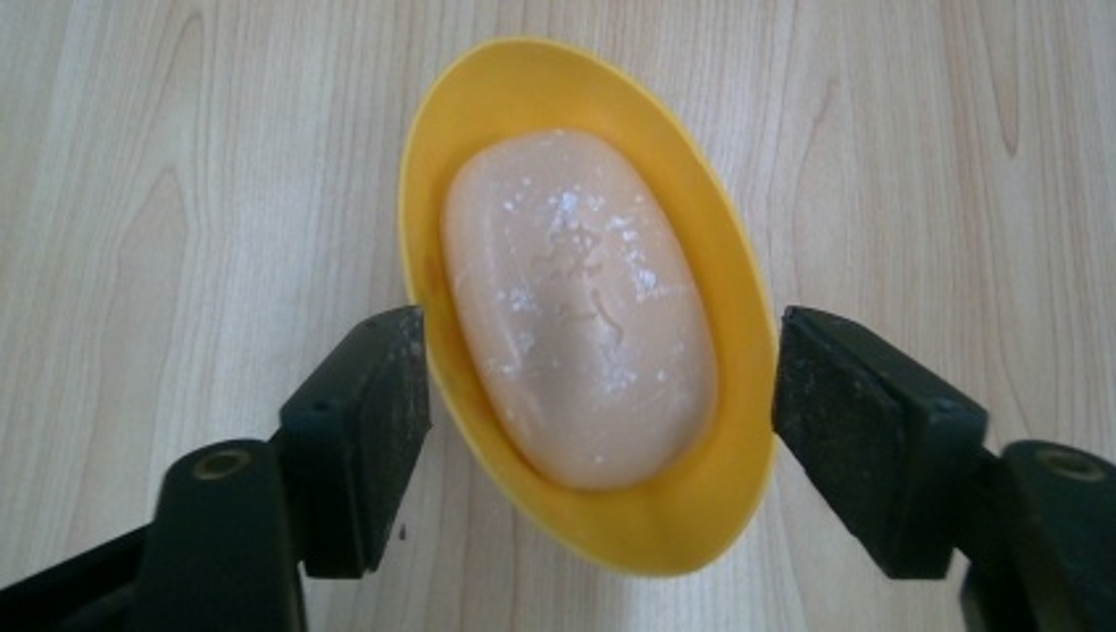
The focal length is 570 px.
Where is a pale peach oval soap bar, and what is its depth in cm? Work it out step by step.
Location: (575, 290)
Edges: (512, 141), (646, 478)
Size in pixels = sqrt((646 - 512)**2 + (478 - 141)**2) = 363 px
Physical size ~ 8.7 cm
Distance from the camera = focal length * physical size / size in pixels = 570 * 8.7 / 363 = 13.7 cm
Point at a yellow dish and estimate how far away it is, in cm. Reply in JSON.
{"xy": [656, 527], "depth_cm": 12.8}
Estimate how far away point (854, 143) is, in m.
0.19
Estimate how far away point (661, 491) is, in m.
0.14
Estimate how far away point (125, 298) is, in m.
0.19
